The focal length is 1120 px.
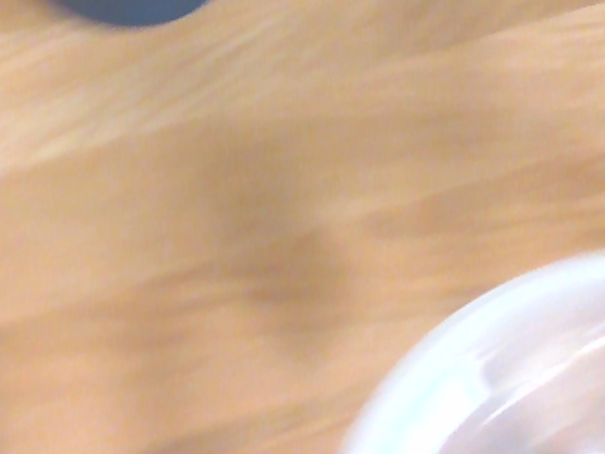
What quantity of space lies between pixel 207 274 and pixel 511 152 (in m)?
0.104

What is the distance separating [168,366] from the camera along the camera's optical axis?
1.065 feet

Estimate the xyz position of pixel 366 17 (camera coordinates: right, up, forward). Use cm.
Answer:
(2.1, 7.1, 37.6)

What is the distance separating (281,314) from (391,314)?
3.3 centimetres

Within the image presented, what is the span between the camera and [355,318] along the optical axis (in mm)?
333

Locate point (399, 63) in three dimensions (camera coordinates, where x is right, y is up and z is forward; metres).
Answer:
(0.032, 0.054, 0.369)

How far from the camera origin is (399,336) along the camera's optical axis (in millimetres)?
331

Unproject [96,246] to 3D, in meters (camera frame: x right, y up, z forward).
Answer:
(-0.063, -0.006, 0.338)

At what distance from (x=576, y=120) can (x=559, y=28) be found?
3.5 cm

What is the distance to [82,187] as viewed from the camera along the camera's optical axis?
346mm

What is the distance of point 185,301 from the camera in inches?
13.10

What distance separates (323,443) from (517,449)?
53mm

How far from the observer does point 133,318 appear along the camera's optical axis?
33.0 cm

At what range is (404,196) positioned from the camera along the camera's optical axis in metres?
0.349

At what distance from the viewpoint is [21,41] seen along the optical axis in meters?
0.366

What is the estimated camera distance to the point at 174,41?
369 mm

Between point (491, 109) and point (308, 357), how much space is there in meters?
0.102

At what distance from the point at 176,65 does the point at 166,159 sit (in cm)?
3.5
